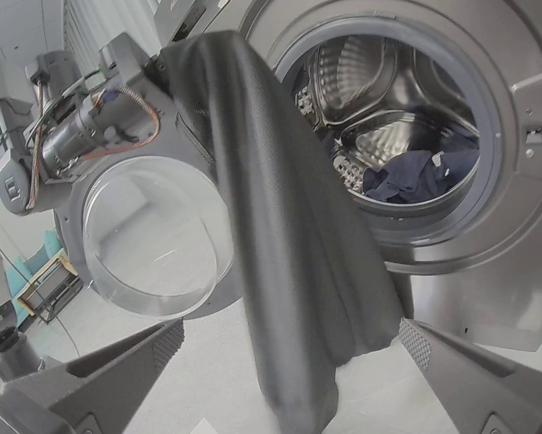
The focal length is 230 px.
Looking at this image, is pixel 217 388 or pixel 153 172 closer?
pixel 153 172

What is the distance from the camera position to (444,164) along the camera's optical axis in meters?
0.448

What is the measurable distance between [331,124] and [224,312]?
742 mm

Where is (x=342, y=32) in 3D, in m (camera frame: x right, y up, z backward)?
(0.070, 0.188, -0.190)

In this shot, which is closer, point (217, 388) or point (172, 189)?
point (172, 189)

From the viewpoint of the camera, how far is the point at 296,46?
23.2cm

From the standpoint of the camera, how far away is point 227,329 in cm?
76.6

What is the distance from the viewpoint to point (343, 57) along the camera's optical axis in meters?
0.468

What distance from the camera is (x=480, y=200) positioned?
204 mm

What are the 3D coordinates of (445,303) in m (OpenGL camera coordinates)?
(0.307, -0.158, -0.338)

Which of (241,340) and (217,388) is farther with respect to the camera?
(241,340)

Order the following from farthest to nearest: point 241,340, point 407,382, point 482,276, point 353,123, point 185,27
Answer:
point 241,340 > point 353,123 > point 407,382 > point 185,27 > point 482,276

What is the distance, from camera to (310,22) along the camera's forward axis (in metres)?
0.207

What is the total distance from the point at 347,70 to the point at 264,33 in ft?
1.060

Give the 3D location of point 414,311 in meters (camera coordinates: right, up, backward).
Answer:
(0.292, -0.199, -0.412)

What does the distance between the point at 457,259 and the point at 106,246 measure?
1.968 feet

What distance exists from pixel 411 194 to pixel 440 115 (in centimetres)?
22.1

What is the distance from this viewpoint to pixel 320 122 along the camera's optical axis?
619 mm

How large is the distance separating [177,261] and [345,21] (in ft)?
1.599

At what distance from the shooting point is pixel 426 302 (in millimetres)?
371

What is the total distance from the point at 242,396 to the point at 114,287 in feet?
1.395

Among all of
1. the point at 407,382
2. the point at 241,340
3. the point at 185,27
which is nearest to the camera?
the point at 185,27

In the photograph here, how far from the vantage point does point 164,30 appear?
0.329 m
